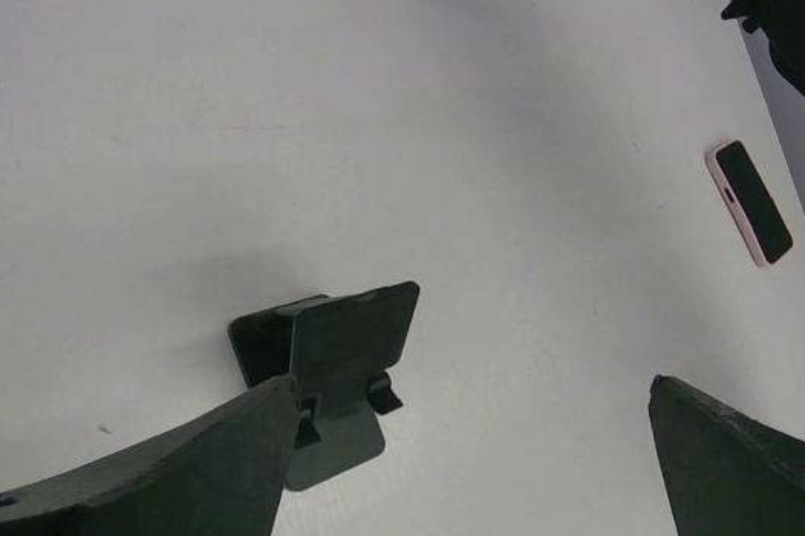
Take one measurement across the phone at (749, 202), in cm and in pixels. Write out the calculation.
True span ≈ 15.0 cm
Endpoints: (720, 144), (778, 259)
Apparent span = sqrt((778 - 720)^2 + (259 - 144)^2) = 129 px
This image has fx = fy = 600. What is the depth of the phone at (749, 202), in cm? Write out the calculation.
Distance from the camera = focal length * true span / apparent span = 600 * 15.0 / 129 = 69.8 cm
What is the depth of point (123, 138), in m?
0.360
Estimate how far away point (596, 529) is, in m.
0.488
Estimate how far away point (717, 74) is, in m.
0.735
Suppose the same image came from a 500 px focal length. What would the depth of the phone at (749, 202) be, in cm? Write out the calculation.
Distance from the camera = focal length * true span / apparent span = 500 * 15.0 / 129 = 58.1 cm
